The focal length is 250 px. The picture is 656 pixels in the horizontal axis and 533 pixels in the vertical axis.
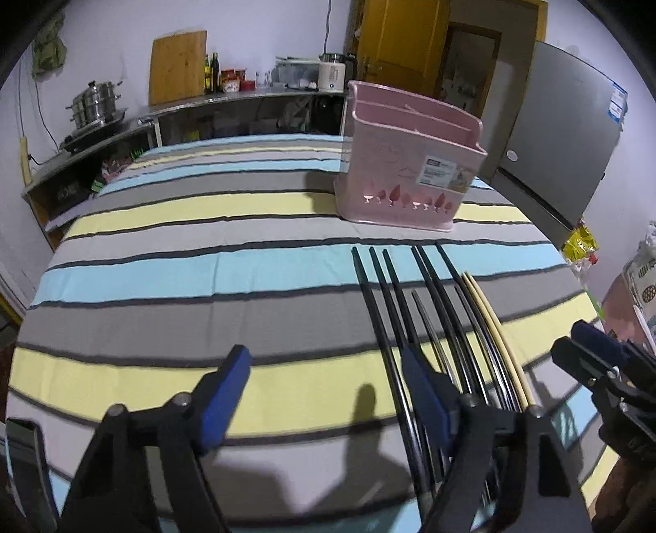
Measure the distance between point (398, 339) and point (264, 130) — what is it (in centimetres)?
154.6

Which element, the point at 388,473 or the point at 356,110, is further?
the point at 356,110

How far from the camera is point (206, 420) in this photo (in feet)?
0.218

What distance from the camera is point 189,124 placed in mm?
1046

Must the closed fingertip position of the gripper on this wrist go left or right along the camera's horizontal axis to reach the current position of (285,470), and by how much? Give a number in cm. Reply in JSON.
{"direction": "left", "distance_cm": 2.1}

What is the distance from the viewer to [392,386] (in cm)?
14.8

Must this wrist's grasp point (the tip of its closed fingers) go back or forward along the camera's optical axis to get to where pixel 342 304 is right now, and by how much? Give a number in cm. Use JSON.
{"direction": "forward", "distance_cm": 5.6}

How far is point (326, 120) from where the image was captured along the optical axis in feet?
4.707

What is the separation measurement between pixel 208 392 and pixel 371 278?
0.518 ft

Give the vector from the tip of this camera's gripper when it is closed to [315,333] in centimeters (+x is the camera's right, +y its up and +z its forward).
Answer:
(-0.6, 0.0, 3.7)

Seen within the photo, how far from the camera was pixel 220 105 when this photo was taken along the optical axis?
109.0 cm

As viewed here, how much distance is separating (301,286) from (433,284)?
0.379ft

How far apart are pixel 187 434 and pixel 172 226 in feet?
0.757

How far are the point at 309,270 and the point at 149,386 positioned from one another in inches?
5.93

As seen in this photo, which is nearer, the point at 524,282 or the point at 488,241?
the point at 524,282

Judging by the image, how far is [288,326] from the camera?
6.67 inches

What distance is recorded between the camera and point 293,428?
125 mm

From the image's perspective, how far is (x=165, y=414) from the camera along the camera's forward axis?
0.062m

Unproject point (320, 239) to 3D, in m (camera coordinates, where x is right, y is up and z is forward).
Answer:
(-0.004, 0.039, 0.231)

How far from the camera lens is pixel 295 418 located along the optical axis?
0.425ft

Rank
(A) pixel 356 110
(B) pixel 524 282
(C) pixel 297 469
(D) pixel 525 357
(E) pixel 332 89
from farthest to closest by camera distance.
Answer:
(E) pixel 332 89, (B) pixel 524 282, (A) pixel 356 110, (D) pixel 525 357, (C) pixel 297 469

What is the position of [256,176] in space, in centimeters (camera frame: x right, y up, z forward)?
(-9.1, 13.8, 30.5)

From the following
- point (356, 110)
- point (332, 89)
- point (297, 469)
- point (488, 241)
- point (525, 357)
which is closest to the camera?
point (297, 469)

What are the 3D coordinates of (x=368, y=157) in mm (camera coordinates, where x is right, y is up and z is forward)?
(41, 116, 213)

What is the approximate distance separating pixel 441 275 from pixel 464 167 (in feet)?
0.387

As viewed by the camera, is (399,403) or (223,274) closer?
(399,403)

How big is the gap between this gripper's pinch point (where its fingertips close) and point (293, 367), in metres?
0.033
